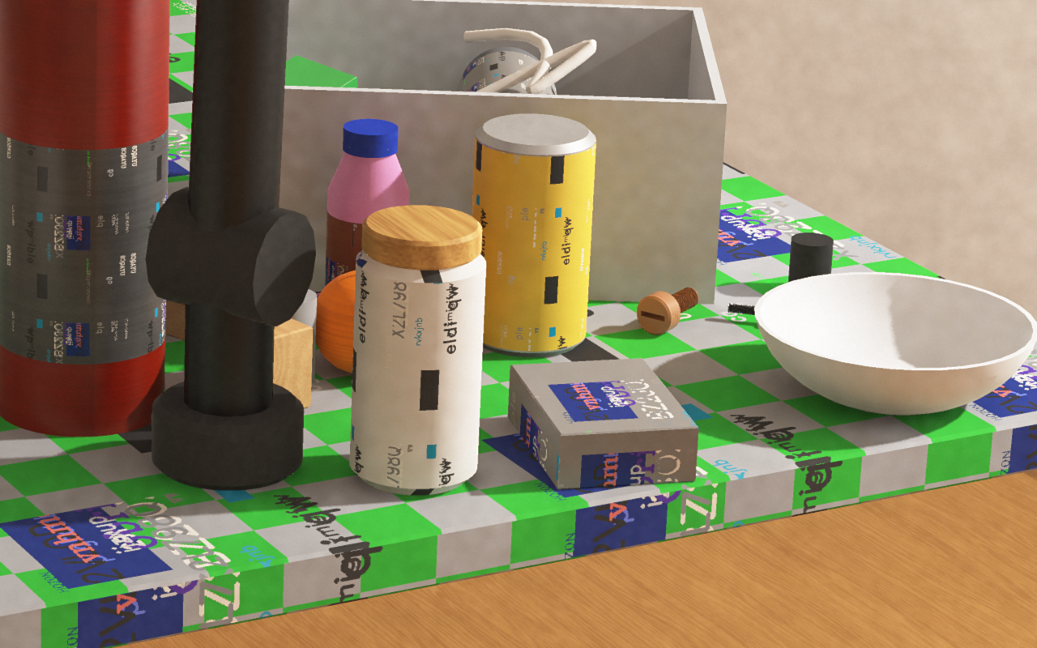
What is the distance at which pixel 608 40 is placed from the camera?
7.960 feet

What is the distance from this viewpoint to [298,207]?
225.3cm

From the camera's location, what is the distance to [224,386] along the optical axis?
198.2 cm

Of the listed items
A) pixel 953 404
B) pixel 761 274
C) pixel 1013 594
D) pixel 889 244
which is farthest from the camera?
pixel 889 244

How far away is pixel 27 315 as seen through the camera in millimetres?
2031

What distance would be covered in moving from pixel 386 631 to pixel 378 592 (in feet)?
6.05

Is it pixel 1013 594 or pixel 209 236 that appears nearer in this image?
pixel 209 236

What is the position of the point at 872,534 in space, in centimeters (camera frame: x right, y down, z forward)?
(36.1, 21.4, 405.6)

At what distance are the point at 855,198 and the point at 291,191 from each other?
236.8 centimetres

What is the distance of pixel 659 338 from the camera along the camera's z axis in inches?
87.53

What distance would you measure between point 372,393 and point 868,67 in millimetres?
2592

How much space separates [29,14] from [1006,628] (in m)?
2.06

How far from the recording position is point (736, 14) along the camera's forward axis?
14.824 ft

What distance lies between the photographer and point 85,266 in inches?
79.35

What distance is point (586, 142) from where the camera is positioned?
2.16 m

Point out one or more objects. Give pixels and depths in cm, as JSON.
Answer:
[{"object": "box", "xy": [602, 424], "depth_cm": 201.4}, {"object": "jar", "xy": [417, 350], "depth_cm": 196.0}]

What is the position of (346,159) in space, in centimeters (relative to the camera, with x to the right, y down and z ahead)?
(-9.4, -9.0, 217.0)
